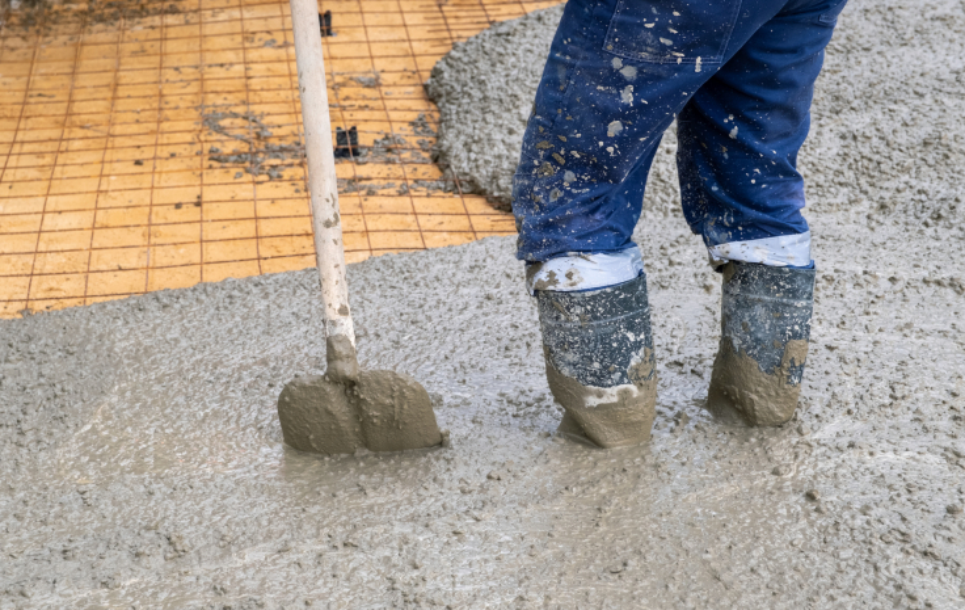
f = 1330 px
What would you say the width of the grey rubber boot near (x=601, y=362) is? For the grey rubber boot near (x=601, y=362), the width is 0.15m.
Estimate the physical length of the pants leg cuff near (x=584, y=270) from the picture. The longest side of the pants leg cuff near (x=584, y=270) is approximately 0.17m.
How long is the concrete on shovel blade near (x=357, y=413) at its longest point? The overall length of the concrete on shovel blade near (x=357, y=413) works out to 0.24m.
Depth estimate for the concrete on shovel blade near (x=357, y=413), please. In camera coordinates, the concrete on shovel blade near (x=357, y=413) has a depth of 2.02m.
